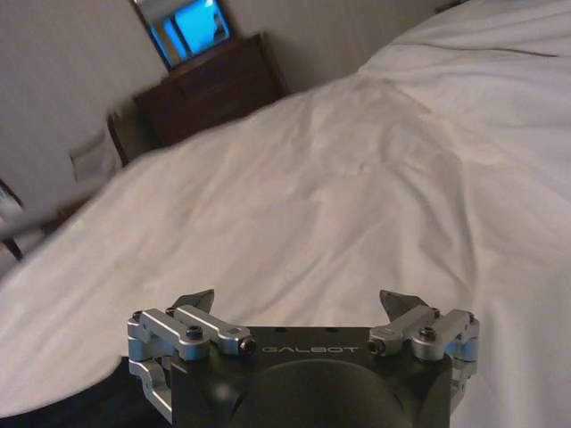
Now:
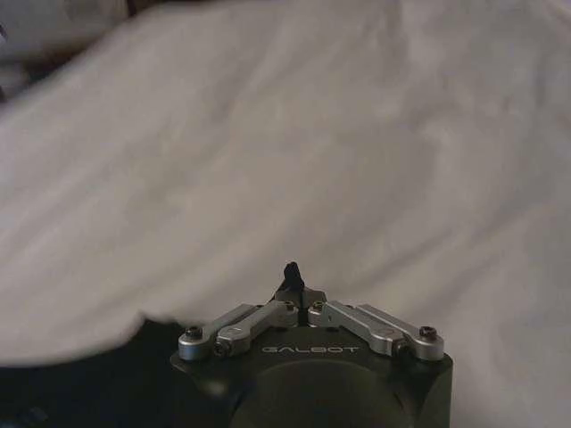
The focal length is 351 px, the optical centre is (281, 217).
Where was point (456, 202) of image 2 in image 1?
[326, 238]
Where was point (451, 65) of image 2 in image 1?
[333, 149]
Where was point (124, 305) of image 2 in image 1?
[113, 360]
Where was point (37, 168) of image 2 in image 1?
[52, 292]
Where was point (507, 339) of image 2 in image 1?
[345, 309]
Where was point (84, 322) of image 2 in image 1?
[86, 378]
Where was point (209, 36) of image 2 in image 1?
[176, 167]
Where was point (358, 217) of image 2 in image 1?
[266, 264]
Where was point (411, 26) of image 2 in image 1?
[315, 127]
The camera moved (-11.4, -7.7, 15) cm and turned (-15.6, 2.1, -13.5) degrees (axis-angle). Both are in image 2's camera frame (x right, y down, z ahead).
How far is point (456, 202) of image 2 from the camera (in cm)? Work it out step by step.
In image 1: (326, 238)
Lens distortion: small
Without the rotation = (326, 238) rotated by (15.6, -2.1, 13.5) degrees = (319, 151)
Parallax in x = 319 - 456 = -137 px
Pixels from centre = 319 - 281 = 38 px
Depth = (focal length * move right - pixels from centre * move ahead) / parallax = (351 * (-11.4) - 38 * 15) / (-137) = (-4001.4 - 570) / (-137) = -4571.4 / (-137) = 33.4 cm
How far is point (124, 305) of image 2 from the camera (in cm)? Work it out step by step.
In image 1: (113, 360)
Lens distortion: small
Without the rotation = (113, 360) rotated by (15.6, -2.1, 13.5) degrees = (90, 218)
Parallax in y = 218 - 305 = -87 px
Pixels from centre = 218 - 217 = 1 px
Depth = (focal length * move down - pixels from centre * move ahead) / parallax = (351 * (-7.7) - 1 * 15) / (-87) = (-2702.7 - 15) / (-87) = -2717.7 / (-87) = 31.2 cm
